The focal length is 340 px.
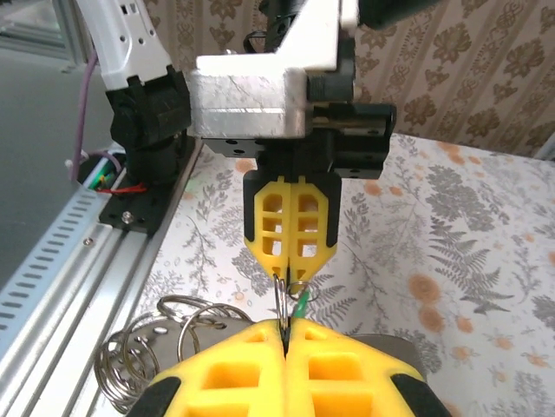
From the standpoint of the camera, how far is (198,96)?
117mm

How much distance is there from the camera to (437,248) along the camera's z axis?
0.462 meters

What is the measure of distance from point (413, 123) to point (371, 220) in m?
0.362

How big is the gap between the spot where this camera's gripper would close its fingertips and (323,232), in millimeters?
88

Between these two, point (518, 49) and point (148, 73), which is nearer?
point (148, 73)

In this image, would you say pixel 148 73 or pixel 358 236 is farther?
pixel 358 236

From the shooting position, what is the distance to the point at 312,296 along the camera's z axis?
38.1 centimetres

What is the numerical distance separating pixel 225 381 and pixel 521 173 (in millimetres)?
734

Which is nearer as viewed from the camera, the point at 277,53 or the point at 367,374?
the point at 367,374

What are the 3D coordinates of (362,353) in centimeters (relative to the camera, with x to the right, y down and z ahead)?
(1.8, 3.1, 7.2)

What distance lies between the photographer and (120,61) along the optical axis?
1.119 feet

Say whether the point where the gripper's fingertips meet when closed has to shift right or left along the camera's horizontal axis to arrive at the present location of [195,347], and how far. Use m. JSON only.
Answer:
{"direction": "left", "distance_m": 0.081}

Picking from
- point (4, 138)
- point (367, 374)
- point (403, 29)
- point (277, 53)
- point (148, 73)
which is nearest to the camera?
point (367, 374)

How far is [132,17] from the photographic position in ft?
1.119

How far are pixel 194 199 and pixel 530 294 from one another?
17.89 inches

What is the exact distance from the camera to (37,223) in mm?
394

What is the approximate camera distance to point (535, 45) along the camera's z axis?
0.608 metres

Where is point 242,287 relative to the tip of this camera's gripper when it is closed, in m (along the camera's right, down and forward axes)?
(-0.043, 0.052, 0.283)

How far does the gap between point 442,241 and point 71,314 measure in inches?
18.05

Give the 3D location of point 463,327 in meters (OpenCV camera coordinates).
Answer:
(0.209, 0.135, 0.381)

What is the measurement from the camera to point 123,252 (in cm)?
38.5

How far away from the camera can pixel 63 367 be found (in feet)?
0.964

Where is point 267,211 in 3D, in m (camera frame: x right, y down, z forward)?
(-0.007, 0.002, 0.179)

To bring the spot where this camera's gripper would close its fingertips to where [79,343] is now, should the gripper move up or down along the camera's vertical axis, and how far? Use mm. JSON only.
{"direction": "down", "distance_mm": 89}

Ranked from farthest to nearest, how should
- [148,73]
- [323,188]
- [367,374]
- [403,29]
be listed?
1. [403,29]
2. [148,73]
3. [323,188]
4. [367,374]

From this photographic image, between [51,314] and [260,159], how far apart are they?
287mm

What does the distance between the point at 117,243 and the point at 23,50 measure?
563mm
